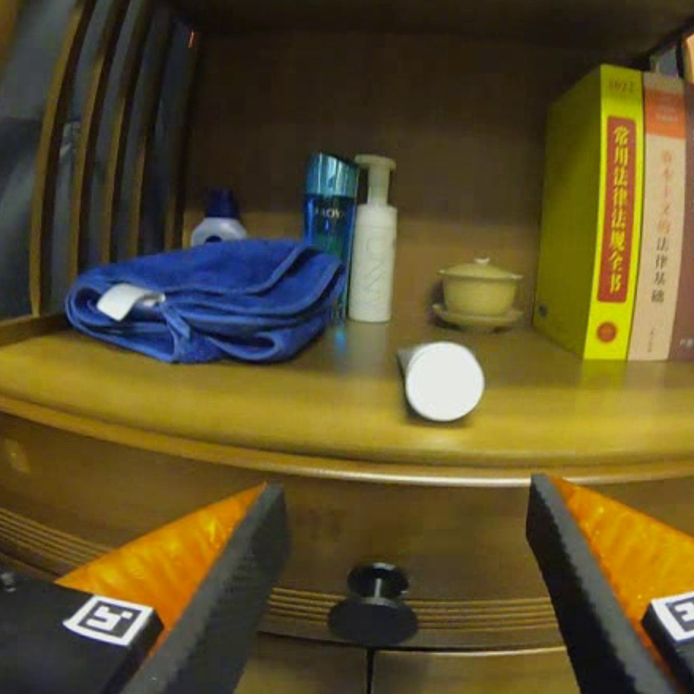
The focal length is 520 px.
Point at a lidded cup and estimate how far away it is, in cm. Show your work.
Pixel: (477, 292)
Edges: (434, 293), (517, 293)
Span in the image = 517 − 434 = 83 px
Real span ≈ 8.1 cm
Distance = focal length × real span ÷ span in the image = 520 × 8.1 ÷ 83 = 50.7 cm
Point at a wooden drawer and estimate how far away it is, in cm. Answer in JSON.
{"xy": [398, 533], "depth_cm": 20.3}
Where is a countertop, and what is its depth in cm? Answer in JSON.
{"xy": [366, 406], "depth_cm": 26.7}
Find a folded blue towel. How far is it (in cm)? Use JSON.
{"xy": [208, 297], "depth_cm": 32.8}
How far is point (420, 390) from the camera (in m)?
0.239
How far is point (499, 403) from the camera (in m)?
0.283
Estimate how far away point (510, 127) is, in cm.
55.1
